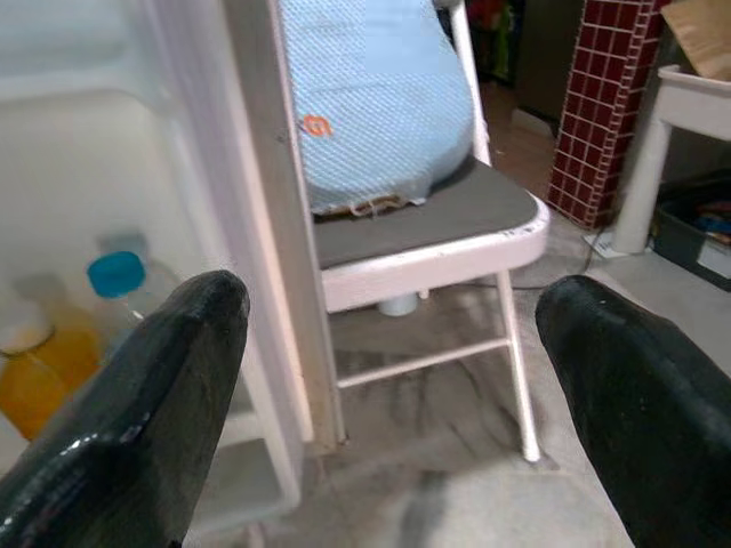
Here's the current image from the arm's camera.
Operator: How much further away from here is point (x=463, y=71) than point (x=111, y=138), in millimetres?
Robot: 286
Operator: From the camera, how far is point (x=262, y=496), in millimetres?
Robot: 371
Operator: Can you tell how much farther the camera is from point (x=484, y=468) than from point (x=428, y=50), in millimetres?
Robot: 184
